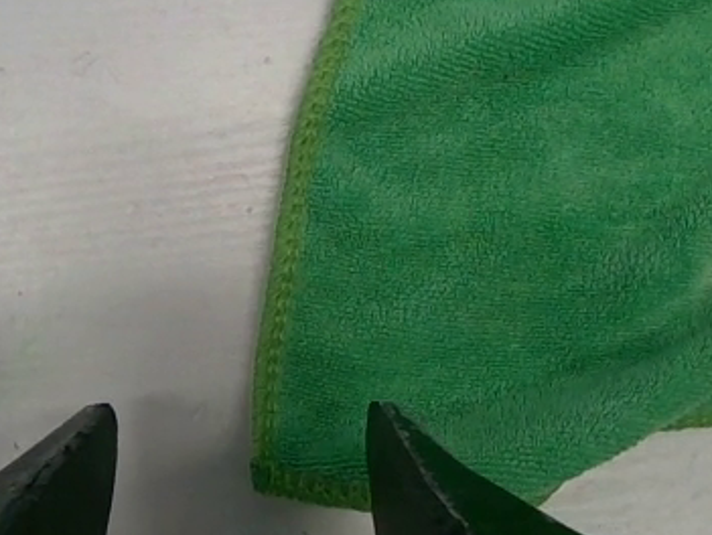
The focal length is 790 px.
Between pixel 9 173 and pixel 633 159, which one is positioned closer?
pixel 9 173

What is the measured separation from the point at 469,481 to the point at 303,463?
2.43 inches

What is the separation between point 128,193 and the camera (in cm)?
16.1

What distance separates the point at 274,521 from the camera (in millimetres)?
167

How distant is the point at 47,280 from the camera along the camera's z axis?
158mm

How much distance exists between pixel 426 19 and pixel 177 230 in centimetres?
6.9

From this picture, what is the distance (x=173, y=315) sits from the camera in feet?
0.54

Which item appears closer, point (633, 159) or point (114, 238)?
point (114, 238)

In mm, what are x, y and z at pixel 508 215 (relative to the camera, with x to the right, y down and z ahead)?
(32, -11, 174)

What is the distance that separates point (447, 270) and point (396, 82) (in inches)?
1.62

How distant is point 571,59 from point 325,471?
0.10 meters

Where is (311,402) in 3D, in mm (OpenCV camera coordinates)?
(-10, 28, 166)

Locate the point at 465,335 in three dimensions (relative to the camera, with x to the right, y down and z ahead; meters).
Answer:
(0.023, 0.015, 0.173)

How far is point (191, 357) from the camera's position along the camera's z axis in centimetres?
16.4

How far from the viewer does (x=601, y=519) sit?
183 mm

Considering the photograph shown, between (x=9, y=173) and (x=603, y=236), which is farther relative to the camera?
(x=603, y=236)

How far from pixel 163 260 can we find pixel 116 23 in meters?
0.05

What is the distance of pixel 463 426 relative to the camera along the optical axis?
0.17m

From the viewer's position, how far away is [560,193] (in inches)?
6.98

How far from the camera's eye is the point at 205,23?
6.49 inches
